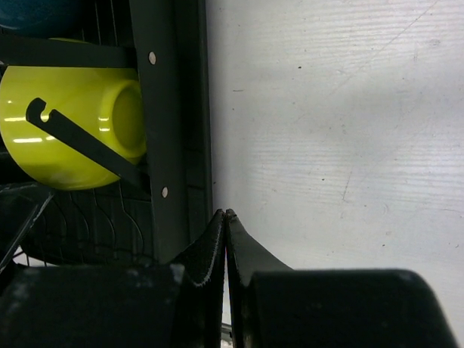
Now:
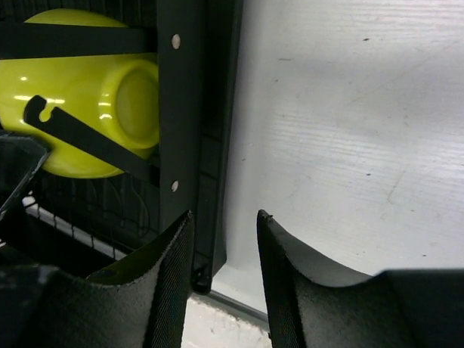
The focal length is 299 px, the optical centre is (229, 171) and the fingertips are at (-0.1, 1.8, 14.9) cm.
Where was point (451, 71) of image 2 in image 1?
[369, 85]
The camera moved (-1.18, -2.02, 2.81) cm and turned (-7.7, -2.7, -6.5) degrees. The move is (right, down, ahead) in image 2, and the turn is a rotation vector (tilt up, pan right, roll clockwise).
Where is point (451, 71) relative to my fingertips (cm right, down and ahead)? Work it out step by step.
Match in image 1: (369, 85)
Lens distortion: small
Corrected for the turn = (369, 85) rotated by (7.7, 2.7, 6.5) degrees = (406, 56)
Shift in x = 406 - 451 = -45 px
Pixels from centre = 406 - 229 = 177 px
Depth = (focal length × move right - pixels from centre × move ahead) / shift = (299 × (-1.18) - 177 × 2.81) / (-45) = (-352.82 - 497.37) / (-45) = -850.19 / (-45) = 18.9 cm
Right of the camera ≈ 14.3 cm
Down from the camera ≈ -6.5 cm
From the fingertips = (right, down, depth) - fingertips = (14.3, -6.5, 18.9) - (-0.1, 1.8, 14.9) = (14.4, -8.3, 4.0) cm
Is that point where the fingertips would close? no
